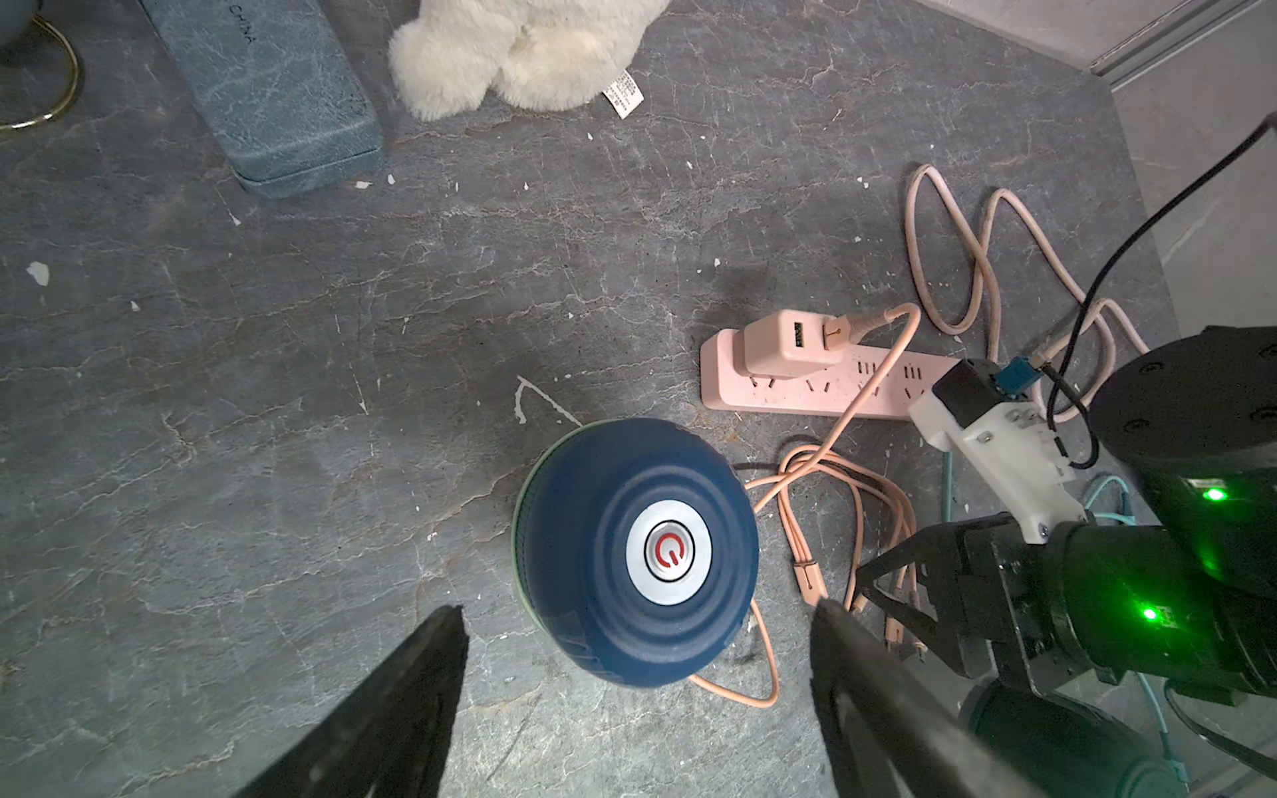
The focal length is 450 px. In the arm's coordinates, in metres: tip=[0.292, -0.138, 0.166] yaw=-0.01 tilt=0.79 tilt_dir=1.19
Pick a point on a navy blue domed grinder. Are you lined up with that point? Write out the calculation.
Navy blue domed grinder: at (602, 499)
Going straight down, the gripper lands at: (589, 598)
Offset right in the image ~ 0.004 m
Offset up in the image ~ 0.026 m
Image right, in the arm's axes = (cos(yaw), sin(yaw)) = (cos(-0.01), sin(-0.01)) = (1.000, -0.010)
Image up, in the arm's axes = (-sin(yaw), cos(yaw)) = (0.010, 1.000)
Move = offset right * image right + offset up * image up = 0.004 * (1.000, -0.010) + 0.026 * (0.010, 1.000) = (0.004, 0.026) m
Target = tip + move = (0.292, -0.138) + (0.004, 0.026) = (0.296, -0.112) m
Length of the move = sqrt(0.004**2 + 0.026**2) = 0.026 m
Lined up (within 0.02 m)? 0.026 >= 0.02, so no
